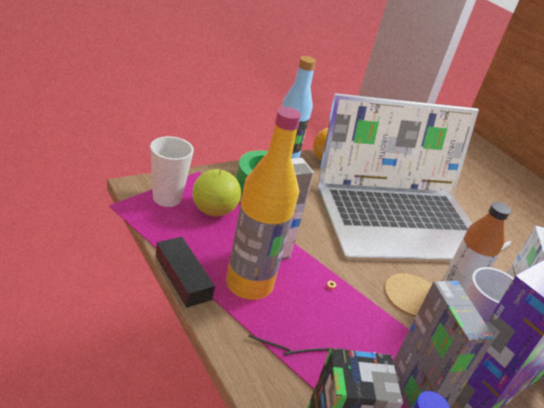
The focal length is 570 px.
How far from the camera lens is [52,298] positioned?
1.609 metres

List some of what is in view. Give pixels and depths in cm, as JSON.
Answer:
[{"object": "bottle", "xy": [478, 245], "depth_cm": 87.7}, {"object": "box", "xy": [442, 345], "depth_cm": 68.0}]

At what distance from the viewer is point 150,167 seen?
7.262 feet

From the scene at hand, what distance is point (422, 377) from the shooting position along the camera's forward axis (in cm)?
72.0

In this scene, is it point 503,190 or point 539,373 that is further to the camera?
point 503,190

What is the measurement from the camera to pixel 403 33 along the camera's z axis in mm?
2047

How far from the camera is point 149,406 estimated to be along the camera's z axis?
139.5cm

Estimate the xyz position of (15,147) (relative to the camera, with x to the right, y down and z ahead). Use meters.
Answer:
(-0.965, -0.211, 2.148)

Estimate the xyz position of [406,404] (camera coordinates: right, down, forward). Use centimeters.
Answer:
(18.1, 27.0, 75.6)

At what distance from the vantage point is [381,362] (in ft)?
2.099

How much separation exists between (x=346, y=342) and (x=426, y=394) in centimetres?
31.0

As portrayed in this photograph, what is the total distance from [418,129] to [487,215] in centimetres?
30.3

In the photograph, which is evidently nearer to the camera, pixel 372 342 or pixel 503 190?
pixel 372 342

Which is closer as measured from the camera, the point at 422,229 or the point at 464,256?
the point at 464,256

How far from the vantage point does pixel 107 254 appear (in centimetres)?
178.9

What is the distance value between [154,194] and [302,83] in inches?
13.80

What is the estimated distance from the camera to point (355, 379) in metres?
0.613

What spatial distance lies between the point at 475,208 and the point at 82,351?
41.15 inches
